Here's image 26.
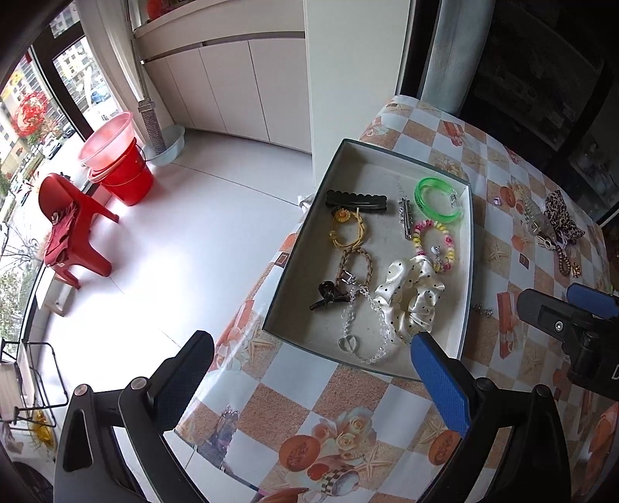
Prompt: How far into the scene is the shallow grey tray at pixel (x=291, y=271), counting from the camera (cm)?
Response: 25.2 cm.

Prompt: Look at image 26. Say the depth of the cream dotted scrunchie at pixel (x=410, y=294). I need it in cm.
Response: 22.6 cm.

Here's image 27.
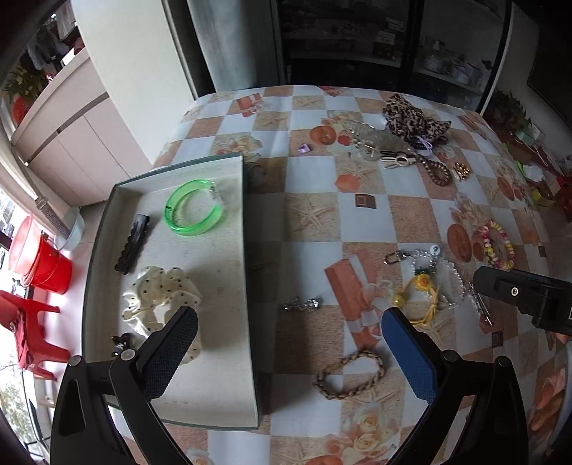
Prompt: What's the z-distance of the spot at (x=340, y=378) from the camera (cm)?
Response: 16.5 cm.

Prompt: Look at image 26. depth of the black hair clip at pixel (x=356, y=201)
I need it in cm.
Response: 29.9 cm.

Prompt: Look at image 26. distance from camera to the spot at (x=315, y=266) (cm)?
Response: 27.3 cm.

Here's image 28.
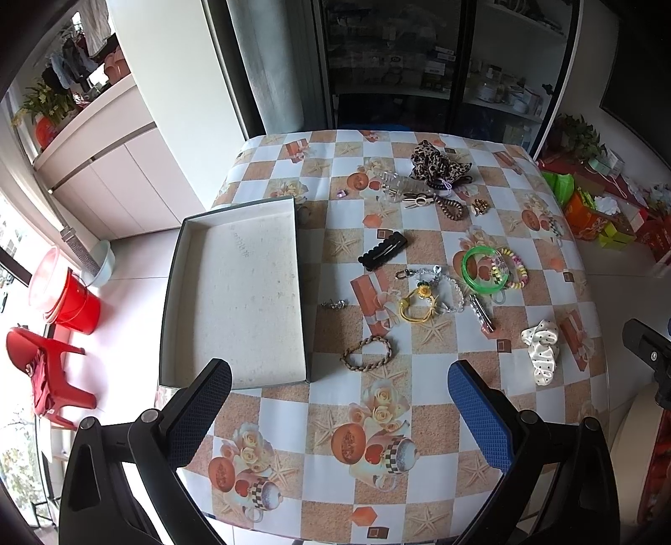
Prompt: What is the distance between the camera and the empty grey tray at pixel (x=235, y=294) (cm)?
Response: 35.4 cm.

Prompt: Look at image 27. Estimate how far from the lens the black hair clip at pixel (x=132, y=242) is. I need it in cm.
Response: 22.5 cm.

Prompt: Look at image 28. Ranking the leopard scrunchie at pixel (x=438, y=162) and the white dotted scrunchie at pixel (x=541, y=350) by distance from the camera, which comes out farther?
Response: The leopard scrunchie.

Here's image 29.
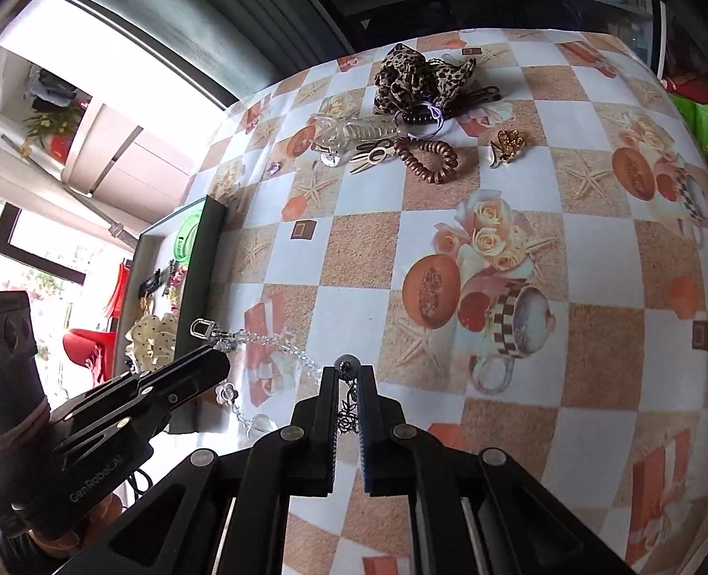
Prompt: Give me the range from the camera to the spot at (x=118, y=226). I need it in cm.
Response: 120.9 cm.

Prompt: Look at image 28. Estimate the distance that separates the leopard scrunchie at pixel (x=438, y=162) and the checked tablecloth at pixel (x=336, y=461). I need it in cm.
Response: 49.0 cm.

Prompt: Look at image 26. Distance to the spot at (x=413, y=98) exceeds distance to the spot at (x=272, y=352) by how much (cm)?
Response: 19.4 cm.

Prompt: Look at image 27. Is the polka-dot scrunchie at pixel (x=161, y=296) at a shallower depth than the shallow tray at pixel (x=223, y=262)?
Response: Yes.

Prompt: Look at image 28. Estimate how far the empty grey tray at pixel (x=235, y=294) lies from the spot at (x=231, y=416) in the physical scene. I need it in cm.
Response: 17.2 cm.

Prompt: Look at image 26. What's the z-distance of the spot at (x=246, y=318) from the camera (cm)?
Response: 26.5 cm.

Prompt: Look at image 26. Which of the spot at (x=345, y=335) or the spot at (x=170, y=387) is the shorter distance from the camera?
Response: The spot at (x=170, y=387).

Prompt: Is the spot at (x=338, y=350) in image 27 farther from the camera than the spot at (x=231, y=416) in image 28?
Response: No.

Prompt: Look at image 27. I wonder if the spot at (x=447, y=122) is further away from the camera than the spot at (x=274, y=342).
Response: Yes.

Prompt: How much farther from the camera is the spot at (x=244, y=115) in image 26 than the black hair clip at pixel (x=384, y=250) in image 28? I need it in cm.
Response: 55.8 cm.

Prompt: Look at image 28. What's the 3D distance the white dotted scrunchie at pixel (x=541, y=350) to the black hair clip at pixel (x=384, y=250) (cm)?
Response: 26.2 cm.

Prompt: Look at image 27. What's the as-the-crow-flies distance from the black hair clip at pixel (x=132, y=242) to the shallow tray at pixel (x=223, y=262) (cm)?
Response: 13.2 cm.

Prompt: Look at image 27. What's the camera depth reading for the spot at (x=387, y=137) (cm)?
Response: 26.1 cm.

